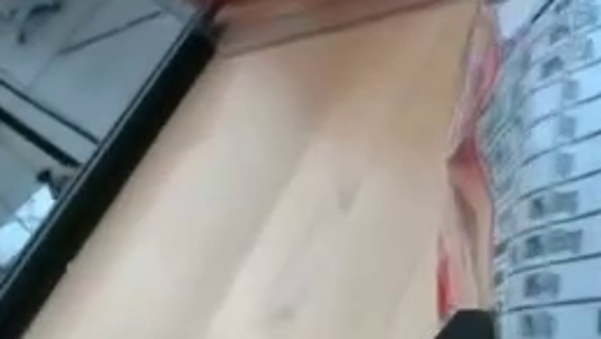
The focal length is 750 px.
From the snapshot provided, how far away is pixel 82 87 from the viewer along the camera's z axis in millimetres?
3980

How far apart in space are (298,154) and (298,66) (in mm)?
77

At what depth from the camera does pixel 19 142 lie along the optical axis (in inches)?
128.58

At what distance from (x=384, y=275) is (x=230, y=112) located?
198 millimetres

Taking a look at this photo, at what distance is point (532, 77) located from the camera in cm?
7.7

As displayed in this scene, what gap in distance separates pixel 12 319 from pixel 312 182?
0.643ft

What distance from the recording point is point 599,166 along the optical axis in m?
0.06

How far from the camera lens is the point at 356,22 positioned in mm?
379

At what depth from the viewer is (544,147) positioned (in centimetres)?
7.1

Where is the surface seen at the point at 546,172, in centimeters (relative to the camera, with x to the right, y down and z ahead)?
(2.4, 0.0, 6.9)

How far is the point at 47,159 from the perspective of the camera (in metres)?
3.12

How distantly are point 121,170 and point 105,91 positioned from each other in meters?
3.55

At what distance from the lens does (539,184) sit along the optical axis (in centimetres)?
7.0

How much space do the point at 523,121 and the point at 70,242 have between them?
1.280 ft

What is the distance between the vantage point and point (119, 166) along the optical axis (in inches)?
17.99

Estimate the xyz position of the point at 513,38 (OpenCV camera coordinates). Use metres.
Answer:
(0.025, -0.016, 0.087)

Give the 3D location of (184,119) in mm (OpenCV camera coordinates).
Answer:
(-63, -28, 457)
